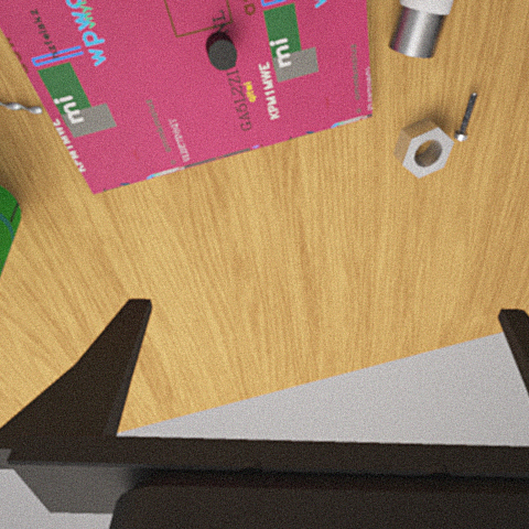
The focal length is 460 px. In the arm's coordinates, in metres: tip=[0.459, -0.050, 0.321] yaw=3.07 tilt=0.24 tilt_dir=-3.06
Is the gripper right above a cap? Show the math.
Cap: pixel (220, 51)
Where the gripper would land: (225, 59)
Error right in the image ≈ -0.005 m
Error up in the image ≈ 0.011 m
Image right, in the arm's axes = (cos(yaw), sin(yaw)) = (cos(3.07), sin(3.07)) = (-0.997, 0.072)
Image up, in the arm's axes = (-sin(yaw), cos(yaw)) = (-0.072, -0.997)
Move = error right · image right + error up · image up = -0.005 · (-0.997, 0.072) + 0.011 · (-0.072, -0.997) = (0.004, -0.011) m
Goal = tip + move = (0.459, -0.050) + (0.004, -0.011) = (0.463, -0.061) m
Distance to move = √(0.004² + (-0.011)²) = 0.012 m
Lined up (within 0.02 m)? 0.012 < 0.02, so yes
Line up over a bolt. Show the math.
Bolt: pixel (466, 117)
Where the gripper would land: (225, 59)
Error right in the image ≈ 0.193 m
Error up in the image ≈ -0.053 m
Image right, in the arm's axes = (cos(yaw), sin(yaw)) = (cos(3.07), sin(3.07)) = (-0.997, 0.072)
Image up, in the arm's axes = (-sin(yaw), cos(yaw)) = (-0.072, -0.997)
Move = error right · image right + error up · image up = 0.193 · (-0.997, 0.072) + (-0.053) · (-0.072, -0.997) = (-0.189, 0.067) m
Goal = tip + move = (0.459, -0.050) + (-0.189, 0.067) = (0.270, 0.017) m
Distance to move = √((-0.189)² + 0.067²) = 0.201 m
Lined up before moving (within 0.02 m)? 0.201 ≥ 0.02, so no
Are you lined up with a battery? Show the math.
Battery: pixel (419, 27)
Where the gripper would land: (225, 59)
Error right in the image ≈ 0.124 m
Error up in the image ≈ 0.021 m
Image right, in the arm's axes = (cos(yaw), sin(yaw)) = (cos(3.07), sin(3.07)) = (-0.997, 0.072)
Image up, in the arm's axes = (-sin(yaw), cos(yaw)) = (-0.072, -0.997)
Move = error right · image right + error up · image up = 0.124 · (-0.997, 0.072) + 0.021 · (-0.072, -0.997) = (-0.125, -0.012) m
Goal = tip + move = (0.459, -0.050) + (-0.125, -0.012) = (0.334, -0.062) m
Distance to move = √((-0.125)² + (-0.012)²) = 0.126 m
Lined up (within 0.02 m)? 0.126 ≥ 0.02, so no
